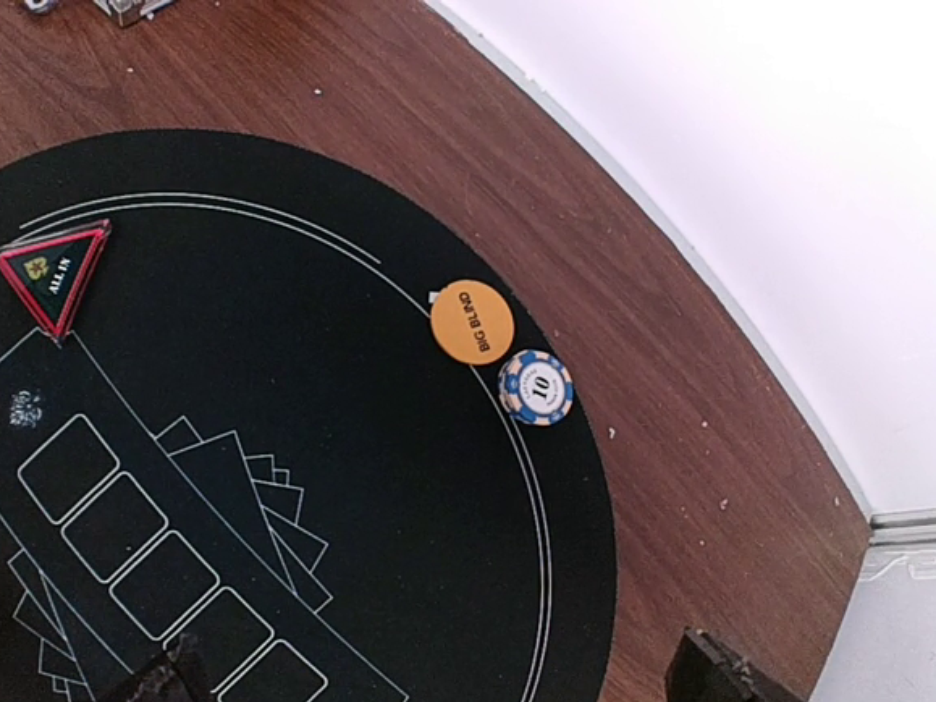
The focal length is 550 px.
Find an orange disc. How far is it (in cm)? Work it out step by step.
Location: (472, 322)
Edges: (472, 280), (472, 364)
Apparent size = 364 - 280 = 84 px
Physical size ≈ 4.8 cm
Depth = focal length * physical size / apparent size = 550 * 4.8 / 84 = 31.4 cm
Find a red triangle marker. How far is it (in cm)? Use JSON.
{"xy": [49, 270], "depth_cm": 22.4}
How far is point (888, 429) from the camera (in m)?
0.378
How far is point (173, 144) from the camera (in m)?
0.265
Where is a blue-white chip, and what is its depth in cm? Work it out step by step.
Location: (537, 392)
Edges: (536, 351), (536, 424)
Apparent size = 424 - 351 = 73 px
Physical size ≈ 3.9 cm
Depth = focal length * physical size / apparent size = 550 * 3.9 / 73 = 29.4 cm
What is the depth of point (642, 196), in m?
0.396
